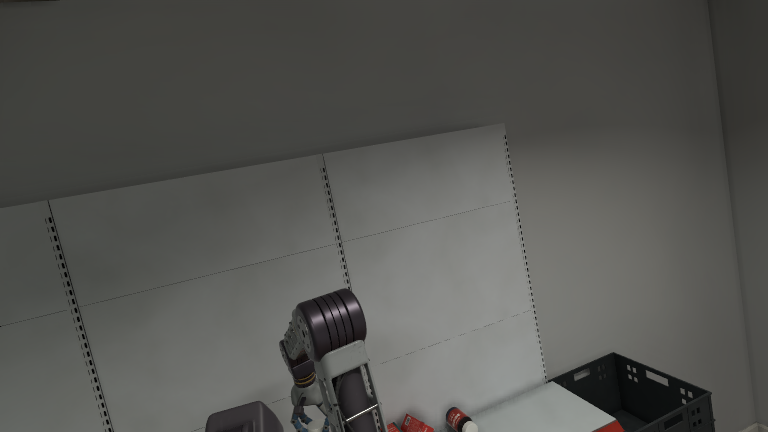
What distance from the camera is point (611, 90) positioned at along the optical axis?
1801mm

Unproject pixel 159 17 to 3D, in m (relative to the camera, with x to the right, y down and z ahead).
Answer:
(-0.711, -0.628, 1.202)

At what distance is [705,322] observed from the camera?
205.1cm

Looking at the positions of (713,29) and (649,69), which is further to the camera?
(713,29)

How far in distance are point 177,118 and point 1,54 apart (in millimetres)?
469

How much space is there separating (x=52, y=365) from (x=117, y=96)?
79.1 cm

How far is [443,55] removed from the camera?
4.982 ft

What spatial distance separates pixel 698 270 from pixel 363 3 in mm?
2147

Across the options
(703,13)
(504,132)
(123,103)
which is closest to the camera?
(123,103)

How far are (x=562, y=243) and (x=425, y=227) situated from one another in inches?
29.87

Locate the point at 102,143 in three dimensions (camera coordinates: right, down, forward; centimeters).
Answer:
(-86.1, -22.2, 116.2)

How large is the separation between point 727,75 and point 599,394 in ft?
5.797

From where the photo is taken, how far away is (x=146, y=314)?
1.099 metres

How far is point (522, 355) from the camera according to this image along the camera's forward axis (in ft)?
4.993

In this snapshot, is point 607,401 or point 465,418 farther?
point 607,401

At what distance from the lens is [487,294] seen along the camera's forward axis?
146.3 centimetres

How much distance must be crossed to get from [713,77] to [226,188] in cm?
248.5

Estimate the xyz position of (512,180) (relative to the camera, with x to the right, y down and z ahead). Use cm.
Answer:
(50.5, -14.0, 149.4)

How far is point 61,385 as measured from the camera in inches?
40.90

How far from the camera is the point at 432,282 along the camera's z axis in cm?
138.7

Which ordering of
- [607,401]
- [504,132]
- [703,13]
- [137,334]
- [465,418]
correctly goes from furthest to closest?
[703,13] → [607,401] → [504,132] → [465,418] → [137,334]

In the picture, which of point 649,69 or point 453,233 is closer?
point 453,233

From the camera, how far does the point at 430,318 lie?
4.555 ft
